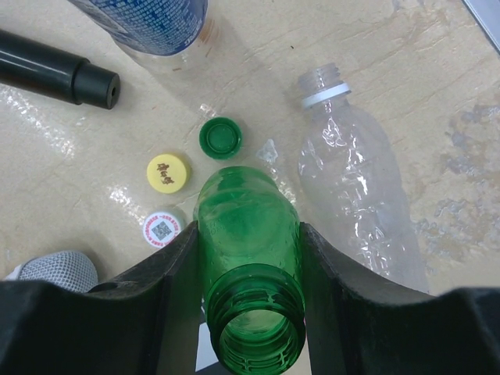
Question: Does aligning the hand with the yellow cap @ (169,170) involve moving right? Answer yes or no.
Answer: no

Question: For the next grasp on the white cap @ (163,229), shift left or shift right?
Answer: Left.

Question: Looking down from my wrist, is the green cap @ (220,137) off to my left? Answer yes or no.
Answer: yes

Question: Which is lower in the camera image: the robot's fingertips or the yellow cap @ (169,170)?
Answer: The robot's fingertips.

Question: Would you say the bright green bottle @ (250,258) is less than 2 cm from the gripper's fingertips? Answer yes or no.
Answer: no

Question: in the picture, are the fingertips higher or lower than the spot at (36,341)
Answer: Higher.

